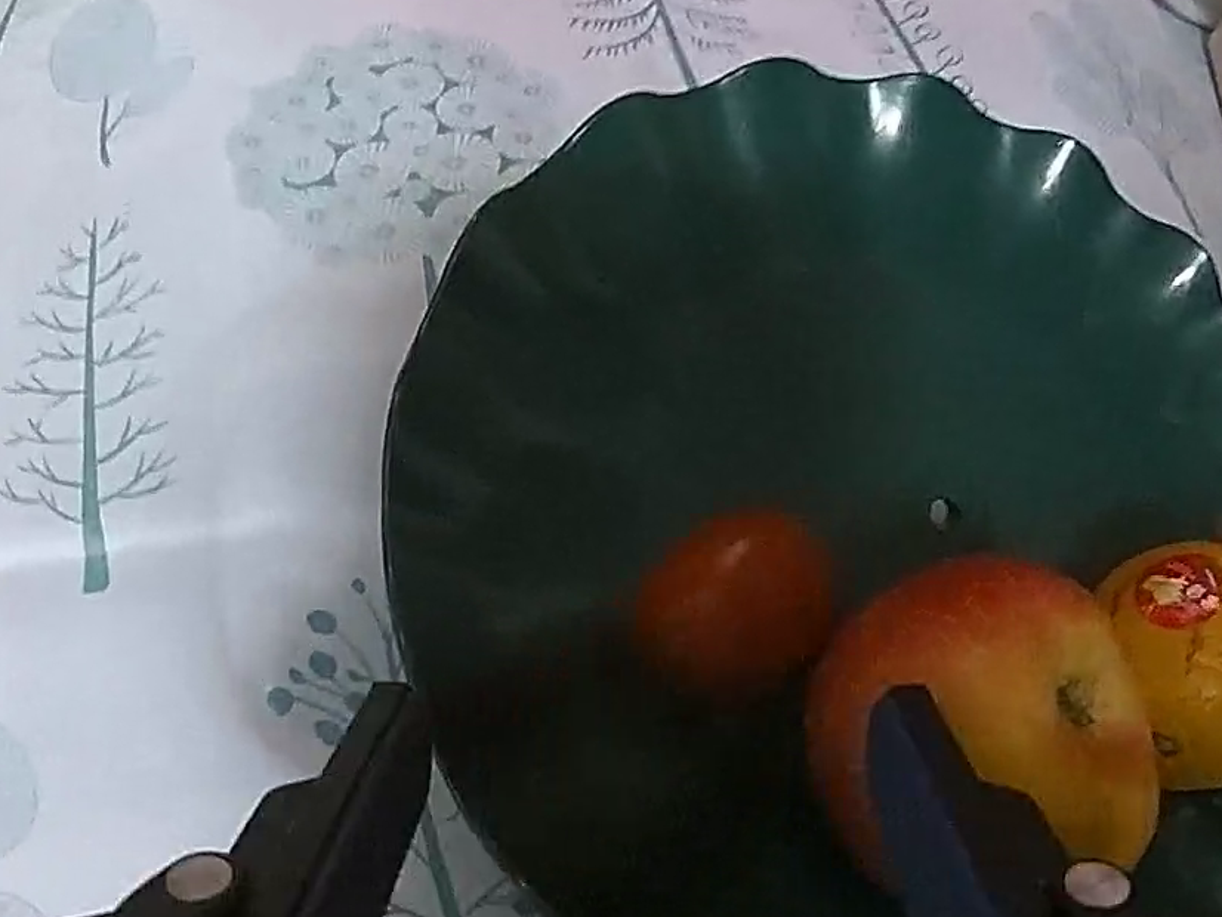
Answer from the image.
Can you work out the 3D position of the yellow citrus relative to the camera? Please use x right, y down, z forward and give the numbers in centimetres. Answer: 11.0, 3.8, 14.7
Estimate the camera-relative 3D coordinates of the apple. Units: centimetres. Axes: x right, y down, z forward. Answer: 5.3, 3.3, 12.3
